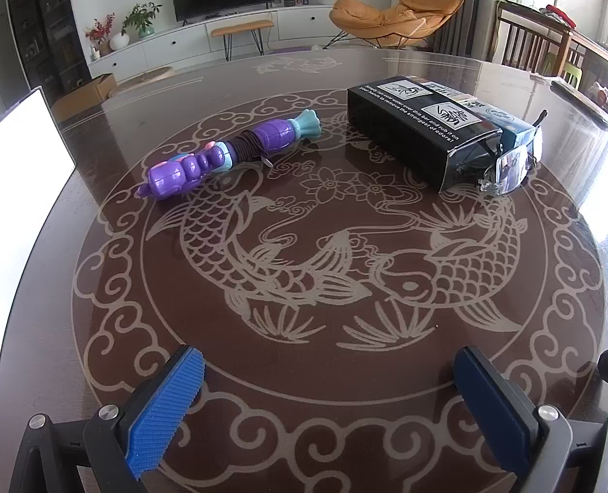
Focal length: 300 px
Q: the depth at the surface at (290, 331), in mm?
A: It's about 118 millimetres away.
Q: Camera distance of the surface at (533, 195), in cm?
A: That's 16.3 centimetres.
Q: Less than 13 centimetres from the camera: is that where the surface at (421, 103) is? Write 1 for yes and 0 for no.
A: 0
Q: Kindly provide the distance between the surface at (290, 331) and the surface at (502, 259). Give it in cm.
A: approx 11.5 centimetres
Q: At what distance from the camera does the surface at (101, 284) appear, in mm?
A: That's 139 millimetres.
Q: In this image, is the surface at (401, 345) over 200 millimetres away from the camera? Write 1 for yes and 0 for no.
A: 0
